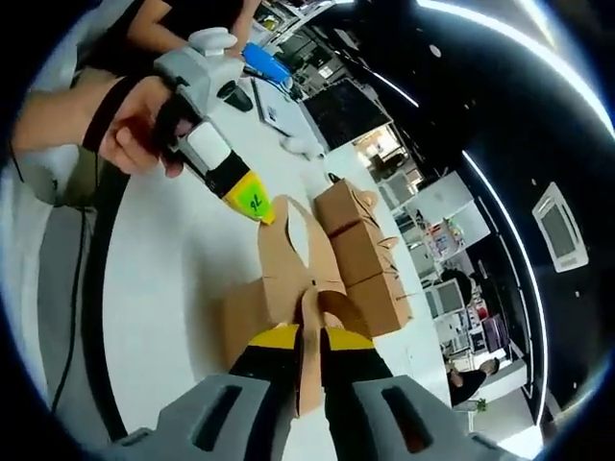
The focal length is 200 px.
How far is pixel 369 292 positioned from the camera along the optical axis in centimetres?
30.8

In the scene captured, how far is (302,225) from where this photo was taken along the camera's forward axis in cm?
34.6

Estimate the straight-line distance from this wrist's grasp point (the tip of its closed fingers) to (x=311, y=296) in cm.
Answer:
2.3

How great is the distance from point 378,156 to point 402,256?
4.52m

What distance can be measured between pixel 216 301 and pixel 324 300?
101 millimetres

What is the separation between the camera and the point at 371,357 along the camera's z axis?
0.07 meters

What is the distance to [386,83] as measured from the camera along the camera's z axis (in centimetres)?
382.6

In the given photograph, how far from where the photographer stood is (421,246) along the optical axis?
2.81 meters

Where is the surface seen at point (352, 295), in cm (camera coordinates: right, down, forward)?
(7.0, 10.8, 32.7)

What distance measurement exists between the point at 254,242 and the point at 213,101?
0.552 feet

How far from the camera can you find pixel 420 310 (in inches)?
28.22

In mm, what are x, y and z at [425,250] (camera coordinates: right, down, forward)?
(1762, 284, 2768)

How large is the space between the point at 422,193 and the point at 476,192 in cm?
157.4

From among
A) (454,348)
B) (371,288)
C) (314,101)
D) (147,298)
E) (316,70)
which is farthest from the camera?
(316,70)

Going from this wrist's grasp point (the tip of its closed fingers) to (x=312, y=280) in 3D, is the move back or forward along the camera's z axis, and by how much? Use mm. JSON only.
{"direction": "forward", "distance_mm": 31}

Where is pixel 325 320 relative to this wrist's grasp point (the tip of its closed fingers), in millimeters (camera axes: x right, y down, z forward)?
(0, 13, 17)

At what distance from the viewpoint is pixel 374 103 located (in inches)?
22.48

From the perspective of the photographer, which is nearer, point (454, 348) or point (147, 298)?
point (147, 298)

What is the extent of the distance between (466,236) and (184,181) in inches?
170.41

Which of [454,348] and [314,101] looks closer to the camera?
[314,101]

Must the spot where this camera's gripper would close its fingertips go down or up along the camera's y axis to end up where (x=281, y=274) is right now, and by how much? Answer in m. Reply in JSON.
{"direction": "up", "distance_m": 0.025}

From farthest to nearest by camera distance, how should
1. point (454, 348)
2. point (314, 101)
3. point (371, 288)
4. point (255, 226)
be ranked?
point (454, 348) > point (314, 101) > point (371, 288) > point (255, 226)

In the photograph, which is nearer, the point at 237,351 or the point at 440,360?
the point at 237,351

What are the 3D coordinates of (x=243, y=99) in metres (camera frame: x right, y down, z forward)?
(-0.151, -0.297, 0.363)

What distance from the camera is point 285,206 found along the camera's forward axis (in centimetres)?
18.8

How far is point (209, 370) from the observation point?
0.12 m

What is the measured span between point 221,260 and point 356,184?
0.70 meters
